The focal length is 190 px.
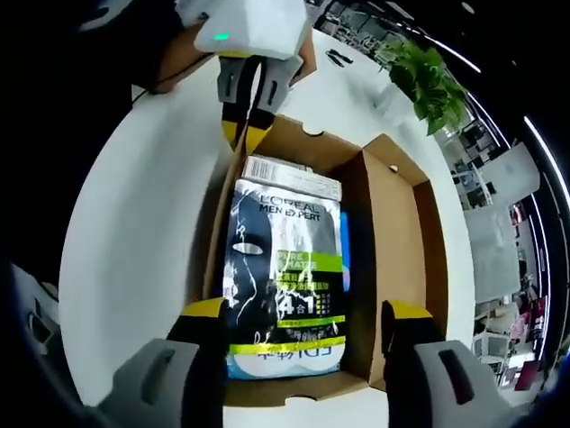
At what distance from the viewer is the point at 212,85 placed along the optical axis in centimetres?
31.9

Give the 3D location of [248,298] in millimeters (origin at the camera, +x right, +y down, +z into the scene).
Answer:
(-31, 70, 145)

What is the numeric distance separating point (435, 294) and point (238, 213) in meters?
0.304

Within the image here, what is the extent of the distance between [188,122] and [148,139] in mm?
76

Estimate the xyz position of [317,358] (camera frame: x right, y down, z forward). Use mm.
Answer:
(29, 139, 142)

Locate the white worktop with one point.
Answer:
(131, 241)

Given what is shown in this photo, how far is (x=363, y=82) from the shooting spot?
639 mm

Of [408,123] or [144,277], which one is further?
[408,123]

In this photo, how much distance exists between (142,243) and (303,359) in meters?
0.219

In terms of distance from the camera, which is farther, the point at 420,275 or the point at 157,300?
the point at 420,275

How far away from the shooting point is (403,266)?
0.202 metres

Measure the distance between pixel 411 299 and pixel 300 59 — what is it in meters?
0.304

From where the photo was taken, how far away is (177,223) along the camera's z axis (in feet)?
0.688

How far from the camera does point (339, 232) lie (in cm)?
20.6

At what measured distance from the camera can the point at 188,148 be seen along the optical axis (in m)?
0.250

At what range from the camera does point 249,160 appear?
196mm

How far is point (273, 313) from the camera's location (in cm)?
14.7

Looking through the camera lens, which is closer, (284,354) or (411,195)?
(284,354)
